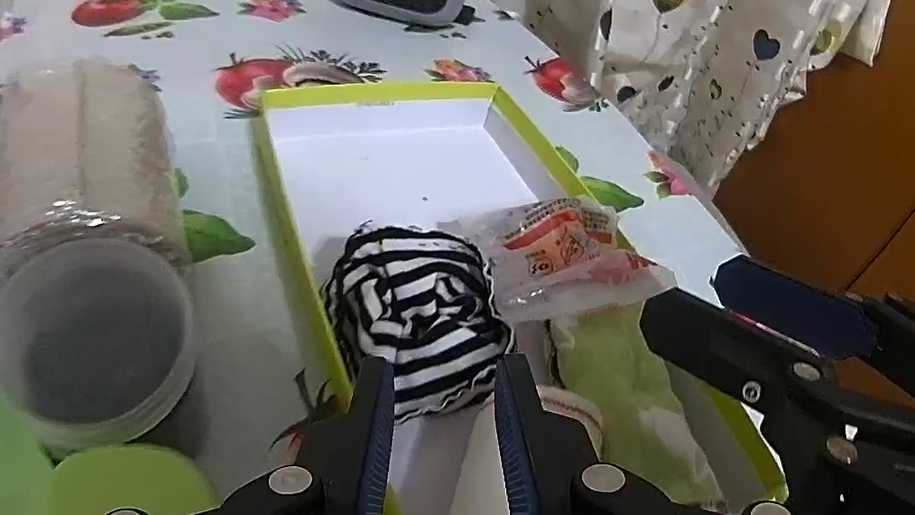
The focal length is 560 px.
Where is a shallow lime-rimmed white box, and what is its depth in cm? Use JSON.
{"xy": [347, 155], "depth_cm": 30.4}
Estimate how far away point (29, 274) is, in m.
0.14
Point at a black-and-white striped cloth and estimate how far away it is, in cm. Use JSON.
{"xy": [407, 298], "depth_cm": 21.1}
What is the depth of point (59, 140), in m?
0.17
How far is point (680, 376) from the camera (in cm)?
23.1
